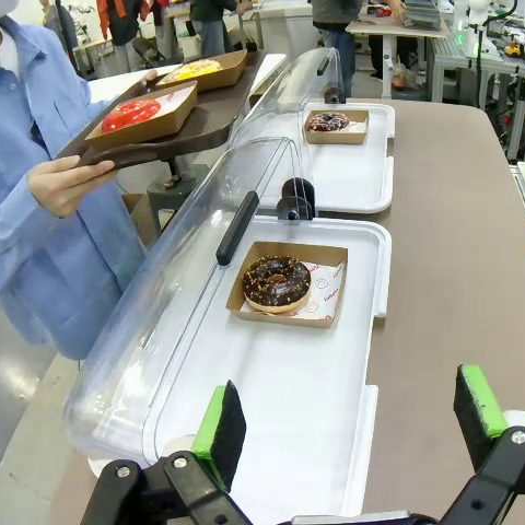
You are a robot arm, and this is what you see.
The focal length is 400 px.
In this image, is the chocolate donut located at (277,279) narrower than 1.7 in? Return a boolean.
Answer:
false
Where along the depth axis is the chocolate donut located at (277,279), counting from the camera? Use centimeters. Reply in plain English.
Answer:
Relative to the camera, the chocolate donut located at (277,279) sits at a depth of 54.6 cm.
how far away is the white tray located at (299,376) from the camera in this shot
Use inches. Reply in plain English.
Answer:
The camera sees the white tray located at (299,376) at a depth of 17.8 in.
